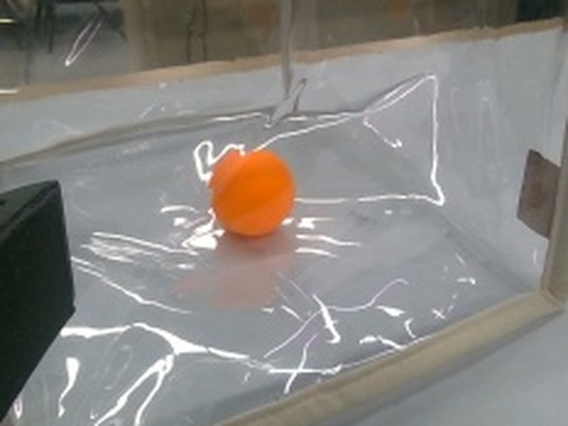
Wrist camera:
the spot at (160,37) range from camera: 419 mm
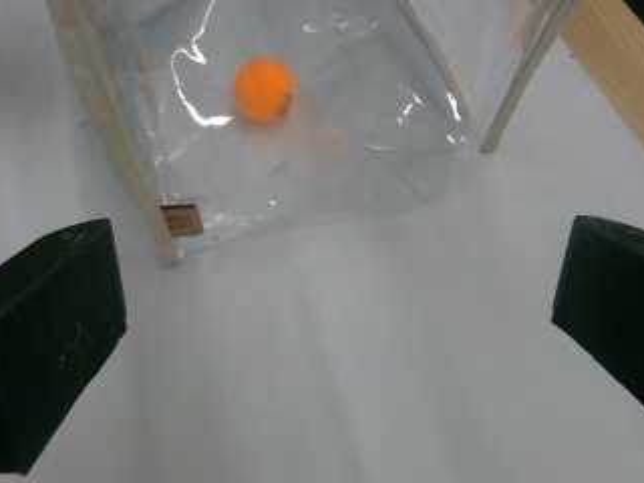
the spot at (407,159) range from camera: 297 mm
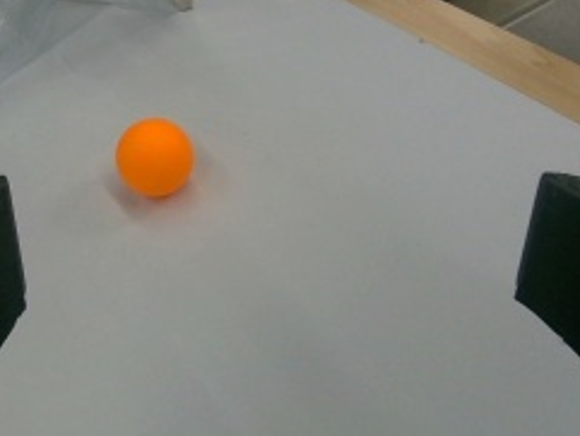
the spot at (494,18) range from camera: 1865 mm
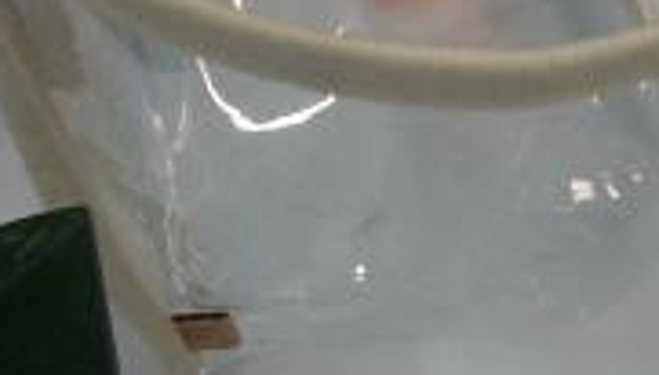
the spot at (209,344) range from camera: 272 mm
